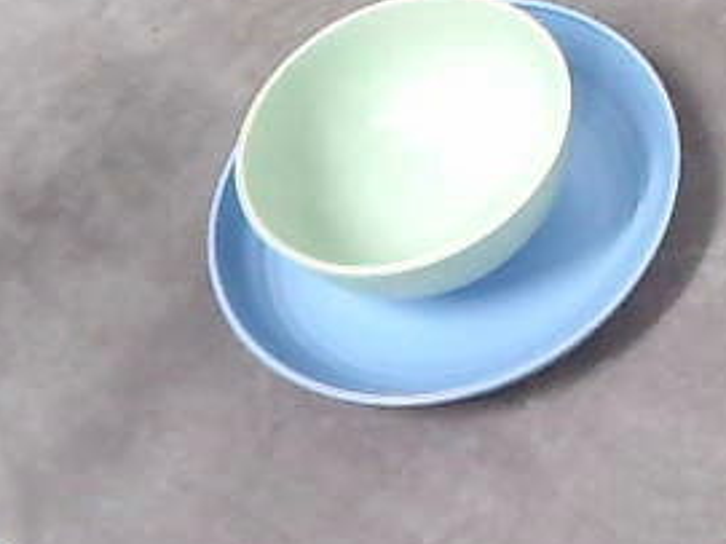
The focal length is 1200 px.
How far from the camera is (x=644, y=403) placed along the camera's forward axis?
435 mm

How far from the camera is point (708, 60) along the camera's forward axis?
1.667ft

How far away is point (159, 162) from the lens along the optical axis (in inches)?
23.07

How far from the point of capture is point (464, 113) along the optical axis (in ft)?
1.687

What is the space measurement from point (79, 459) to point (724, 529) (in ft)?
0.870

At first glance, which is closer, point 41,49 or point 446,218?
point 446,218

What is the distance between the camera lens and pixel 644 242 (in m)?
0.459

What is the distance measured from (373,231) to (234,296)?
0.064 meters

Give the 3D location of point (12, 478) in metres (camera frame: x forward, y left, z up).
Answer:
(0.515, 0.148, -0.088)

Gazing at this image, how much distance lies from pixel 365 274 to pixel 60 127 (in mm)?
245

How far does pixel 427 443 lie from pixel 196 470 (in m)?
0.097

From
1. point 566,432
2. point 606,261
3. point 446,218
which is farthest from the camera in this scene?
point 446,218

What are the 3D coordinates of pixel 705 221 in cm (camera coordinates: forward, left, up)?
(46.7, -13.3, 2.0)

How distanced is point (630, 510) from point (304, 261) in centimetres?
15.0

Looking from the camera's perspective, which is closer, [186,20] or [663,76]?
[663,76]

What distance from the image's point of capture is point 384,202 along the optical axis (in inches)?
20.33

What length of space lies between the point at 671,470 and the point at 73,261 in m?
0.296

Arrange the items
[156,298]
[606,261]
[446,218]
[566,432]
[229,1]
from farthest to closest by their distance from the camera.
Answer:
[229,1], [156,298], [446,218], [606,261], [566,432]

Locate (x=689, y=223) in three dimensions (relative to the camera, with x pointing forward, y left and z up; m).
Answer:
(0.469, -0.128, 0.019)

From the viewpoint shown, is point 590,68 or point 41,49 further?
point 41,49

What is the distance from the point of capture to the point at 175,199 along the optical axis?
0.570 metres

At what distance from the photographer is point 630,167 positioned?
479 mm

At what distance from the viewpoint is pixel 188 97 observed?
60.2 cm
